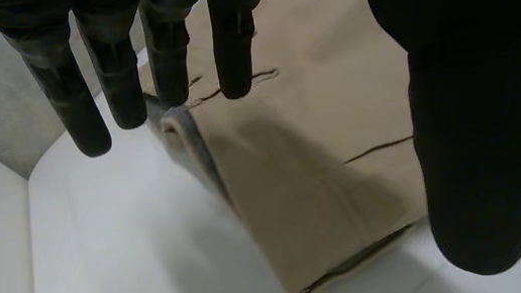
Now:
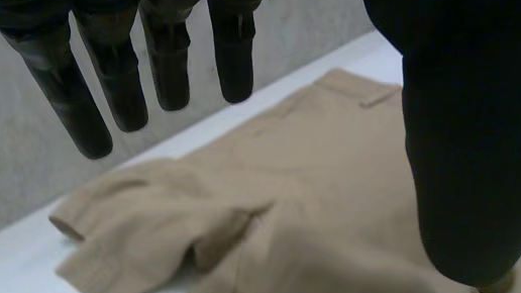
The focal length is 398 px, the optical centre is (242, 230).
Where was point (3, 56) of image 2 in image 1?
out of view
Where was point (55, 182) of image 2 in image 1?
out of view
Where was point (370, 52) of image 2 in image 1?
out of view
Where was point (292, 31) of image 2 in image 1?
out of view
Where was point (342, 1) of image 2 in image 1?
out of view
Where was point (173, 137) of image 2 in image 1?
out of view
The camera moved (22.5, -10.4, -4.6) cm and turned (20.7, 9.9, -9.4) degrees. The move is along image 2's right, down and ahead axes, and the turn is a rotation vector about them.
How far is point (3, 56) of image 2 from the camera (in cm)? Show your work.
Same point in image 1: out of view, so can't triangulate
Estimated depth ~ 59.7 cm
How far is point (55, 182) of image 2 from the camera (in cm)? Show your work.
Same point in image 1: out of view, so can't triangulate
Estimated depth ~ 68.2 cm
